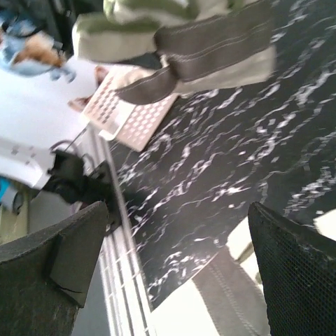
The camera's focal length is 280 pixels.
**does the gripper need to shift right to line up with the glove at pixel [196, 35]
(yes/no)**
Yes.

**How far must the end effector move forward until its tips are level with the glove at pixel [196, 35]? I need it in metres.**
About 0.173 metres, forward only.

